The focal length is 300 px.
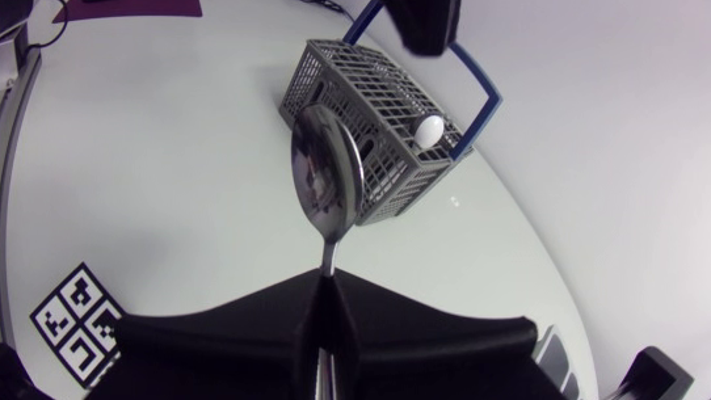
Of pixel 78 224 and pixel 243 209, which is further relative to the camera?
pixel 243 209

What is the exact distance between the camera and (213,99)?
35.9cm

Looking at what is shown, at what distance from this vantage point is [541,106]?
584 mm

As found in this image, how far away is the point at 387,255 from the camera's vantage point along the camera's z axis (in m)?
0.35

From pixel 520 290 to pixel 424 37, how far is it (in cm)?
49.2

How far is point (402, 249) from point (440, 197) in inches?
6.18

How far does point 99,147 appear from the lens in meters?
0.23

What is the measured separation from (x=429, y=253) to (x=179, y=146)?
34.1cm

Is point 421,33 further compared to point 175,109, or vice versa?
point 175,109

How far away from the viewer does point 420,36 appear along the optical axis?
0.12 metres

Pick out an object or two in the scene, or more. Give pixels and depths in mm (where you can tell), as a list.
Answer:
- metal spoon (325, 172)
- white round-headed utensil (428, 130): 287 mm
- grey wire basket (375, 125)

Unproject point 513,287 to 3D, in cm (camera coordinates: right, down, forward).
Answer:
(27.8, 15.2, 45.3)

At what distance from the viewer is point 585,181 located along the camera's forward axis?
1.765ft

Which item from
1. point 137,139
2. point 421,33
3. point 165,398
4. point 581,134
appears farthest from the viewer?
point 581,134

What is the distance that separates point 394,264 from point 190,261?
0.23 metres

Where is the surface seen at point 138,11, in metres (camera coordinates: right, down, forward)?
(-0.436, -0.392, 0.397)

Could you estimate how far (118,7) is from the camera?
1.234 feet

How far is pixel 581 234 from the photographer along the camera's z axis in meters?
0.56
